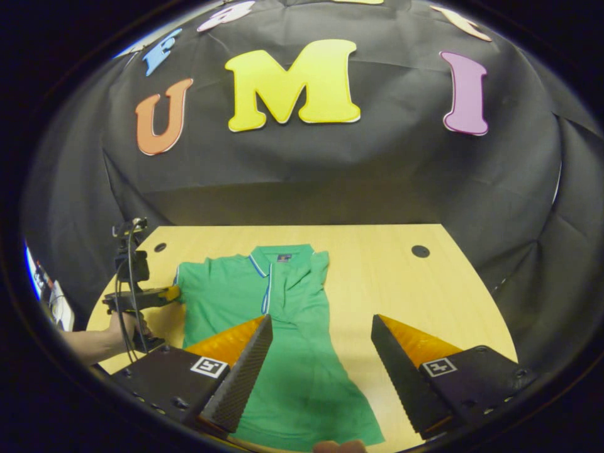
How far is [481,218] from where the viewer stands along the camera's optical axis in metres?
0.45

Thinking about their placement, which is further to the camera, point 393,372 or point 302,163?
point 302,163

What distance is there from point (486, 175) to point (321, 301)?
59.7 cm

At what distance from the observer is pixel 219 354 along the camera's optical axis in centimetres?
8.3

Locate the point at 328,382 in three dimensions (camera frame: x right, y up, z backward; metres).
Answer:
(0.033, -0.284, -0.228)

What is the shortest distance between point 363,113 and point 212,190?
495 mm

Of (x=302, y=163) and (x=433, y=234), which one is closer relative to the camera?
(x=302, y=163)

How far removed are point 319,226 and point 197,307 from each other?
17.86 inches

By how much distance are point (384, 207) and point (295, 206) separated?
26.6cm

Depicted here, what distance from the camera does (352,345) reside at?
290 mm

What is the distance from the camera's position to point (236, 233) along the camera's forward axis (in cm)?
64.8

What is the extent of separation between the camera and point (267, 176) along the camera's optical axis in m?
0.53

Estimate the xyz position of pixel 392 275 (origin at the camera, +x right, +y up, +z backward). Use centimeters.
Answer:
(21.2, -13.2, -42.7)

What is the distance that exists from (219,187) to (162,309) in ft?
1.40

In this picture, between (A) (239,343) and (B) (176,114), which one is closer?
(A) (239,343)

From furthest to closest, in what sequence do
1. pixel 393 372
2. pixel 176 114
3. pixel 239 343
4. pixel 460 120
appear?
pixel 176 114 > pixel 460 120 > pixel 239 343 > pixel 393 372

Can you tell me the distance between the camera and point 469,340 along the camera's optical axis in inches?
8.77

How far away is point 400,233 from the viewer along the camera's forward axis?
571 mm

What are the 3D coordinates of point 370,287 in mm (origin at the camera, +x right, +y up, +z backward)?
(149, -153, -408)

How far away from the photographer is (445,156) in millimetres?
398

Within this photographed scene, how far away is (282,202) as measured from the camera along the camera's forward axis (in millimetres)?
594

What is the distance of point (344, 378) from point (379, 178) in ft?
1.70

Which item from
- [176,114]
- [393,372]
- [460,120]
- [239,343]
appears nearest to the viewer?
[393,372]
